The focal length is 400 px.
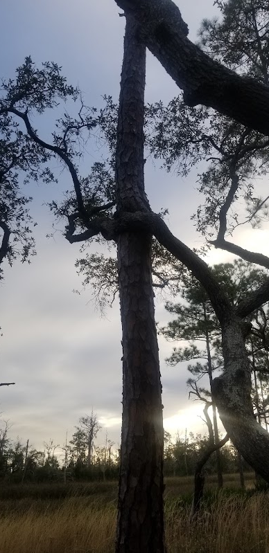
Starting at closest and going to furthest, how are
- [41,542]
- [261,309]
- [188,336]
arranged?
[41,542]
[261,309]
[188,336]

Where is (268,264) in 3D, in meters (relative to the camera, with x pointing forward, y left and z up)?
(4.77, -1.59, 0.15)

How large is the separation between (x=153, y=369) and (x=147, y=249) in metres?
1.28

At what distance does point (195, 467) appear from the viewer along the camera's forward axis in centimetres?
678

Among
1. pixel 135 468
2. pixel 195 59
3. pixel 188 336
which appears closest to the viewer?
pixel 195 59

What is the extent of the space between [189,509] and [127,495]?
572cm

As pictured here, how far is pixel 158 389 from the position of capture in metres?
3.63

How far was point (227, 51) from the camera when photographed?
753cm

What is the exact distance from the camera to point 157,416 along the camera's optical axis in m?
3.52

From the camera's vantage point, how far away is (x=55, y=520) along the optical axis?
6.81 meters

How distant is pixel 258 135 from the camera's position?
741 cm

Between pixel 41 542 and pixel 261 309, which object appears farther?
pixel 261 309

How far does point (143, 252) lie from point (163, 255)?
5.40 meters

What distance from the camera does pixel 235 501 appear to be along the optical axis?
25.3 ft

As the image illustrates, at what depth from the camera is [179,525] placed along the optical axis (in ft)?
20.8

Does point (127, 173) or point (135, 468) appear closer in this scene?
point (135, 468)

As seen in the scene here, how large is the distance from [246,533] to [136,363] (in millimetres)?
3712

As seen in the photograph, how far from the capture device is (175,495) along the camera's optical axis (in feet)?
44.7

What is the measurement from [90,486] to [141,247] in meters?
18.5

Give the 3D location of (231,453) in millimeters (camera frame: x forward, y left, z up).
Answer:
(44931, -10842, -19754)

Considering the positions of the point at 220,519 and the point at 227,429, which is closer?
the point at 227,429

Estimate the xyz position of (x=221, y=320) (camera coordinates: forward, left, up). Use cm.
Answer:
(333, -72, -37)

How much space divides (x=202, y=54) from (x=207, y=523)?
20.8ft
